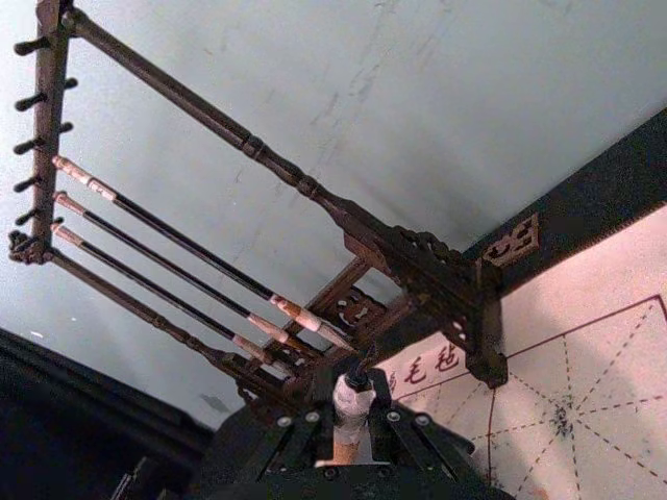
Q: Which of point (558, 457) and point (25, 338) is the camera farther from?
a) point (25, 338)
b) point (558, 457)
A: a) point (25, 338)
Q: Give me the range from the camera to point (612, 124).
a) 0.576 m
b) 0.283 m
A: b) 0.283 m
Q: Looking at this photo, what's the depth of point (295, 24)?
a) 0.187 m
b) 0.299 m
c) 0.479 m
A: b) 0.299 m
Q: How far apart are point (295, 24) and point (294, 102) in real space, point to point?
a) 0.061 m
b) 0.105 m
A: a) 0.061 m
